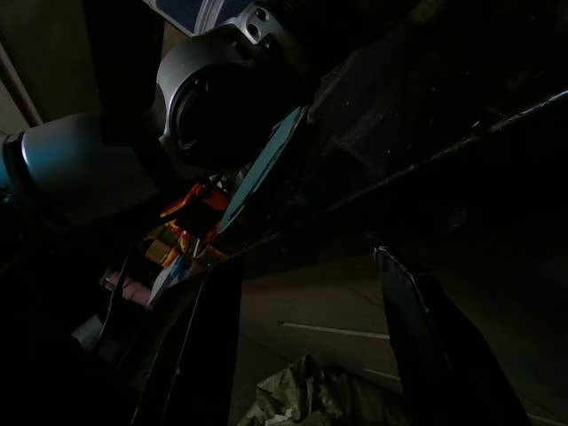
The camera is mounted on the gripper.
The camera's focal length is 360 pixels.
Please tell me the depth of the point at 276,32 as seen from the camera. I need it in mm.
Answer:
~194 mm
Estimate the camera's range to the point at 35,207. I need it in mm.
Answer:
~197 mm
The point at 399,265 closer than the point at 212,43? Answer yes or no.
Answer:
yes
At what distance from the camera does the point at 86,214 appear (mm)?
Answer:
~215 mm
Depth reading at the point at 303,356 (mm)?
Answer:
~994 mm
is the point at 133,178 further away than 400 mm from cam
Answer yes or no.
Answer:
no
How far is it from the point at 276,32 over to the point at 35,207 (mm)?
Answer:
~164 mm
